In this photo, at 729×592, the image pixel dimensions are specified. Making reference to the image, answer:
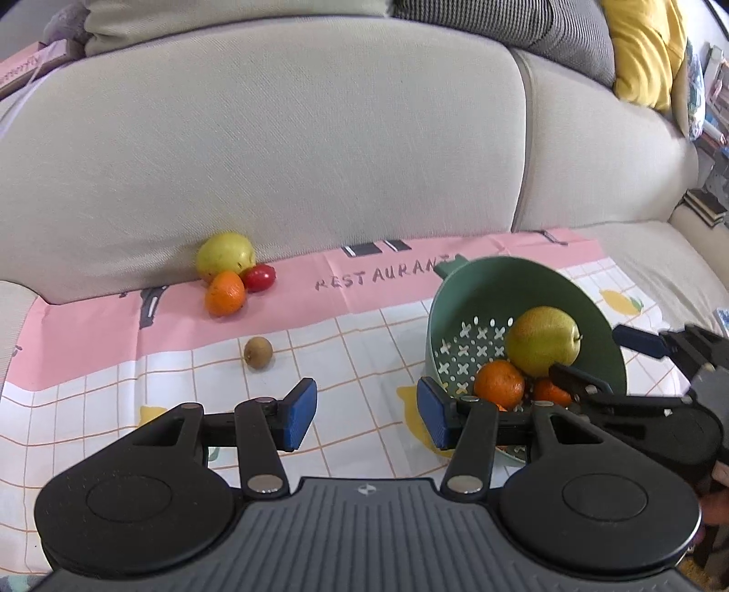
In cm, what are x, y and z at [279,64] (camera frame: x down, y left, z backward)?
(-26.3, 9.6, -29.8)

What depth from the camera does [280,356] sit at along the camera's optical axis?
0.31 meters

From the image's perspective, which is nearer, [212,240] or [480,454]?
[480,454]

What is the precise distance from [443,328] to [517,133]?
342 millimetres

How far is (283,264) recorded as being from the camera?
398mm

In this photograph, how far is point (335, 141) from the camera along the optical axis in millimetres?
359

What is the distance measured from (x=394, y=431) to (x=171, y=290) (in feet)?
0.95

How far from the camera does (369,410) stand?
0.28 metres

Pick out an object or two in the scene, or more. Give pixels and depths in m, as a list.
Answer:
- small red tomato-shaped fruit (260, 276): 0.350 m
- green perforated plastic colander (525, 291): 0.323 m
- brown kiwi (259, 352): 0.286 m
- beige sofa (318, 160): 0.363 m
- round orange mandarin (224, 294): 0.311 m
- pink-and-white checked cloth (365, 355): 0.316 m

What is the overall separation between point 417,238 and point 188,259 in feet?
0.99

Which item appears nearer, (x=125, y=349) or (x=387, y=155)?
(x=125, y=349)

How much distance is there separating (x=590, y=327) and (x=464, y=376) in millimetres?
140

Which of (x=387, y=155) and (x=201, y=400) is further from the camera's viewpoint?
(x=387, y=155)

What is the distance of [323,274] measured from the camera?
0.38 metres

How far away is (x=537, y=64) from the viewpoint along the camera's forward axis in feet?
1.33

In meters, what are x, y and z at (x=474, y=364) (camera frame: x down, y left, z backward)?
(0.060, -0.106, -0.322)

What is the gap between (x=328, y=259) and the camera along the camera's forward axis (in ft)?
1.31

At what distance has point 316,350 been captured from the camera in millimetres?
315
